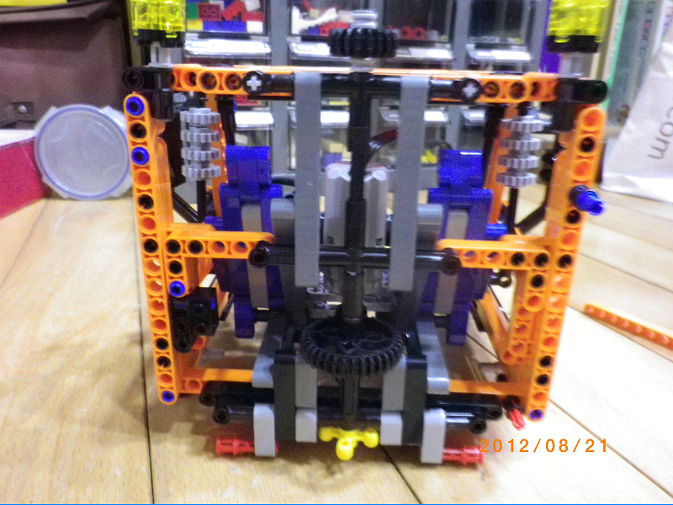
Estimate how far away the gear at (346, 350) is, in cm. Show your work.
Edge pixels: (300, 346), (404, 346)
True size ≈ 3.8 cm
Size in pixels = 404 − 300 = 104 px
Focal length ≈ 540 px
Distance = focal length × true size / size in pixels = 540 × 3.8 / 104 = 19.7 cm
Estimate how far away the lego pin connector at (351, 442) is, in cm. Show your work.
Edge pixels: (318, 436), (379, 438)
True size ≈ 2.4 cm
Size in pixels = √((379 − 318)² + (438 − 436)²) = 61 px
Distance = focal length × true size / size in pixels = 540 × 2.4 / 61 = 21.2 cm
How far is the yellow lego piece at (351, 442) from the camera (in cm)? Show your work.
Edge pixels: (319, 437), (379, 439)
True size ≈ 2.4 cm
Size in pixels = √((379 − 319)² + (439 − 437)²) = 60 px
Distance = focal length × true size / size in pixels = 540 × 2.4 / 60 = 21.6 cm
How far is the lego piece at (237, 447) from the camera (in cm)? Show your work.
Edge pixels: (215, 446), (254, 446)
True size ≈ 1.5 cm
Size in pixels = 254 − 215 = 39 px
Distance = focal length × true size / size in pixels = 540 × 1.5 / 39 = 20.8 cm
